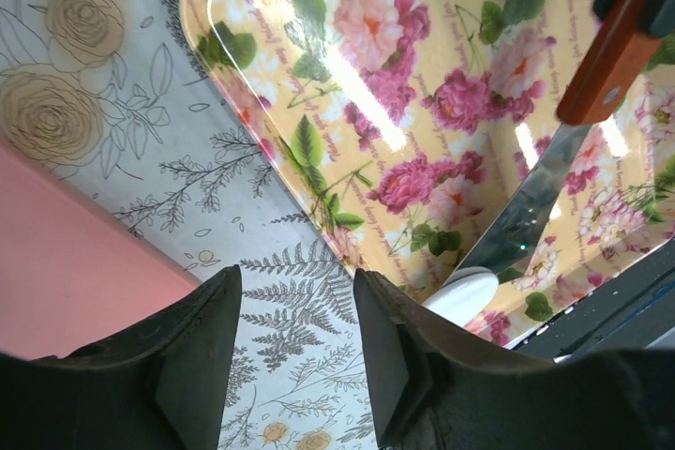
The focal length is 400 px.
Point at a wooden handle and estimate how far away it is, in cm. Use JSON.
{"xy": [622, 49], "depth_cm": 14.9}
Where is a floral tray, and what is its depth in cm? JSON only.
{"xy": [393, 96], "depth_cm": 19.3}
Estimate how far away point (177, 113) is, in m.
0.176
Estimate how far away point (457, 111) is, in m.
0.205
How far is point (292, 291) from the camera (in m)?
0.238
